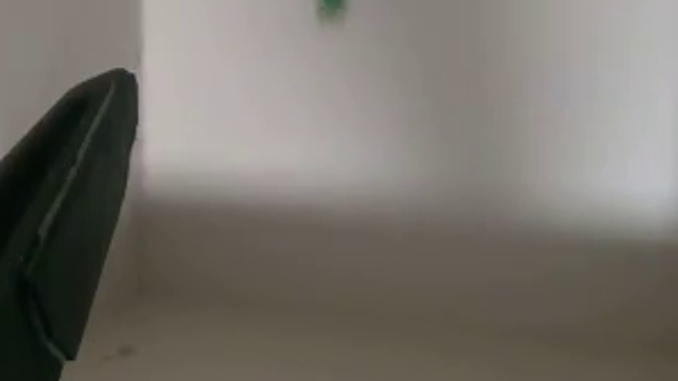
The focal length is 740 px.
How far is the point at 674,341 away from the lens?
395 mm

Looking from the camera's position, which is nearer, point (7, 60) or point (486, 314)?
point (7, 60)

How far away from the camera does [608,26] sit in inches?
13.93

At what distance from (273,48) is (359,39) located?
0.155ft

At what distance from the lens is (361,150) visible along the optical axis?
1.321 feet

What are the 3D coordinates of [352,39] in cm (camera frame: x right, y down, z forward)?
(0.7, -8.0, 38.4)

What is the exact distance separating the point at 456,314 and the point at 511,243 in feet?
0.169

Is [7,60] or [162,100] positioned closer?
[7,60]

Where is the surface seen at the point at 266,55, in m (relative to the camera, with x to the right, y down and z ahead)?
(-0.039, -0.073, 0.395)

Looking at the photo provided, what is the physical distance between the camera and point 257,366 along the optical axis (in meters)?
0.369

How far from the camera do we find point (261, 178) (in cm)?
41.7

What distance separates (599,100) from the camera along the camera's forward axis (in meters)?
0.366

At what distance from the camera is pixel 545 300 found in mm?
406

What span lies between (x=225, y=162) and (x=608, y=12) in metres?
0.218

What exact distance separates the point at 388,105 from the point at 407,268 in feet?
0.303

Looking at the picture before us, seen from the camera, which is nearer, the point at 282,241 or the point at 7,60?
the point at 7,60

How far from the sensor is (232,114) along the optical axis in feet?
1.341

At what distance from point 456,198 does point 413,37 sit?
0.294 feet

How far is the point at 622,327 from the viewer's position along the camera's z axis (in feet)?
1.316

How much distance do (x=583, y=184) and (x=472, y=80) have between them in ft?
0.260

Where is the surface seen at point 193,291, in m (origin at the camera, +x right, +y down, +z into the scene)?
(-0.084, 0.058, 0.445)
